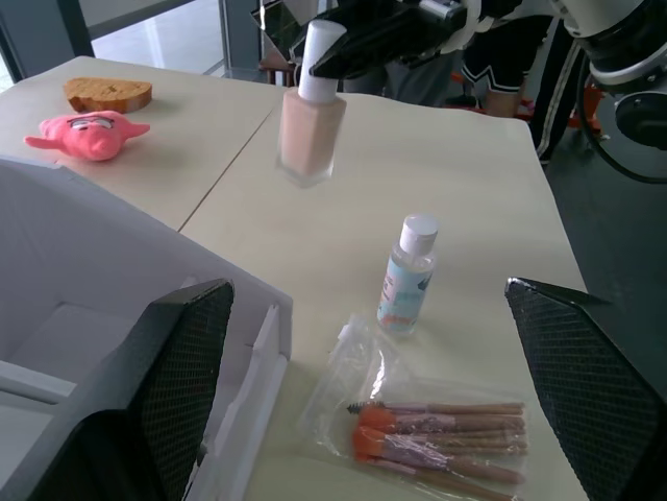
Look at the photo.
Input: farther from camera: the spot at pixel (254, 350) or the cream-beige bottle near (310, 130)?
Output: the cream-beige bottle near (310, 130)
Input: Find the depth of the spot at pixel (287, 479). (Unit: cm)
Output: 23.7 centimeters
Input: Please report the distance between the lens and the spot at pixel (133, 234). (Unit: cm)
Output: 22.9 centimeters
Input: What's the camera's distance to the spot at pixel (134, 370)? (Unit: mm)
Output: 62 millimeters
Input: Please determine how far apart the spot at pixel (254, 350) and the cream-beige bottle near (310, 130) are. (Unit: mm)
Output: 144 millimeters
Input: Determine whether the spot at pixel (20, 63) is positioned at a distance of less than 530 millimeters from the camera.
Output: nope
